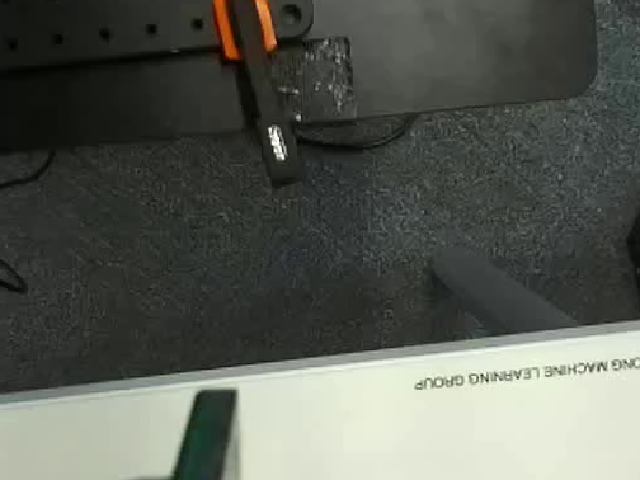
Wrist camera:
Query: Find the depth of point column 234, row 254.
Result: 52.5 inches.
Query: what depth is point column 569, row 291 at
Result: 53.2 inches.
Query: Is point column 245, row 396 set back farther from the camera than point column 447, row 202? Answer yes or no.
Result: No.
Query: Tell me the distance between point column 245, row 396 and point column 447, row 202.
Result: 32.3 inches.
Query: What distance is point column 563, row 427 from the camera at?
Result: 22.3 inches.
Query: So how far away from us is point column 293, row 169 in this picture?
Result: 20.3 inches.
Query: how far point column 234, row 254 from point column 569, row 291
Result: 19.2 inches.
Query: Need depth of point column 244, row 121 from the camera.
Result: 21.5 inches.
